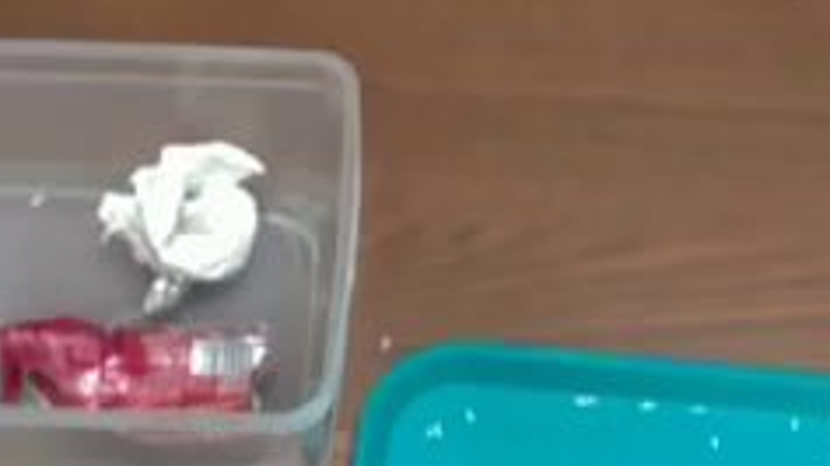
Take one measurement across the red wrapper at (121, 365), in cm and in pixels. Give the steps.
Physical span ≈ 11.7 cm
Endpoints: (0, 362), (263, 369)
Span in the image = sqrt((263 - 0)^2 + (369 - 362)^2) = 263 px
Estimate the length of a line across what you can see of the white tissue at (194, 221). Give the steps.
Physical span ≈ 6.3 cm
Endpoints: (162, 158), (225, 279)
Span in the image = sqrt((225 - 162)^2 + (279 - 158)^2) = 136 px
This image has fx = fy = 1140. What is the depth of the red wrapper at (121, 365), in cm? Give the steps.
Depth = focal length * physical span / span in the image = 1140 * 11.7 / 263 = 50.7 cm
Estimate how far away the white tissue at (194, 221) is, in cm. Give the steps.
Depth = focal length * physical span / span in the image = 1140 * 6.3 / 136 = 52.8 cm
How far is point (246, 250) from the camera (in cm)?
55.4
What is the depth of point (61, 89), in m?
0.523
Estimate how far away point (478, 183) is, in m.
0.601
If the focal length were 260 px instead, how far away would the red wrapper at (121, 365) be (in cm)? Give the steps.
Depth = focal length * physical span / span in the image = 260 * 11.7 / 263 = 11.6 cm
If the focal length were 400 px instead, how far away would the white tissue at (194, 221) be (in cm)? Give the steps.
Depth = focal length * physical span / span in the image = 400 * 6.3 / 136 = 18.5 cm
